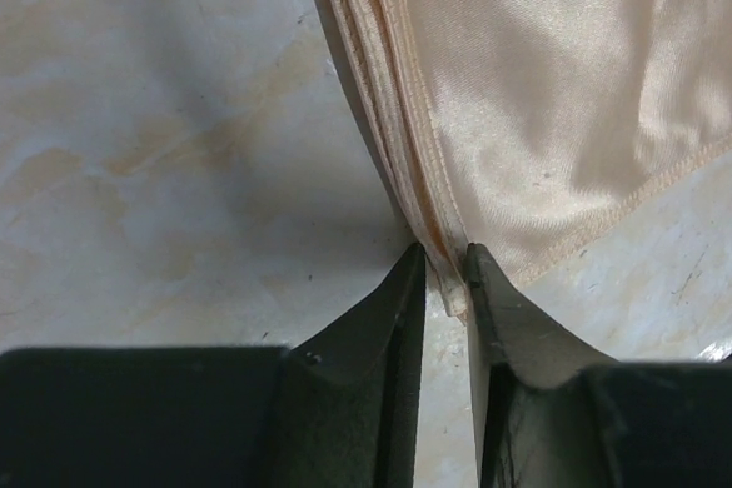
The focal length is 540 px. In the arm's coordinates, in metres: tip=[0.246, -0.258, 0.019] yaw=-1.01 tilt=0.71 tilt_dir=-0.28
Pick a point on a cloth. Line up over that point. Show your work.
Cloth: pixel (593, 28)
Where the gripper would land: (437, 251)
Offset right in the image ~ 0.051 m
Offset up in the image ~ 0.057 m
Image right, in the arm's axes = (cos(yaw), sin(yaw)) = (cos(-1.01), sin(-1.01)) = (0.532, -0.847)
Image up, in the arm's axes = (-sin(yaw), cos(yaw)) = (0.847, 0.532)
Move = offset right * image right + offset up * image up = 0.051 * (0.532, -0.847) + 0.057 * (0.847, 0.532) = (0.075, -0.013) m
New position = tip + move = (0.246, -0.258) + (0.075, -0.013) = (0.321, -0.271) m
Length of the move = sqrt(0.075**2 + (-0.013)**2) = 0.076 m
Lined up already (within 0.02 m)? 0.076 >= 0.02, so no
